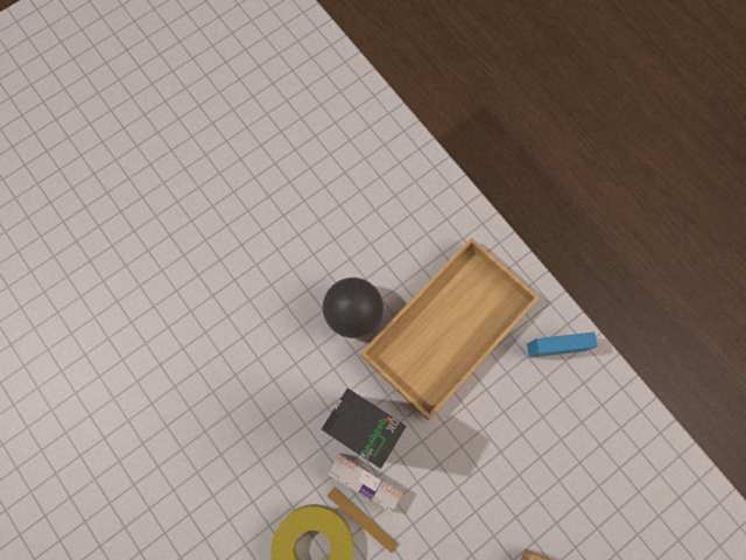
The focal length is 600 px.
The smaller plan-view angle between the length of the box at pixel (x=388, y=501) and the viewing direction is 61°.
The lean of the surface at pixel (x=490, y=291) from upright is 90°.
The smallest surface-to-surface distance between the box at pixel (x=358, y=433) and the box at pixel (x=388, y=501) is 1 cm.
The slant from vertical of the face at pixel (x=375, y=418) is 90°.
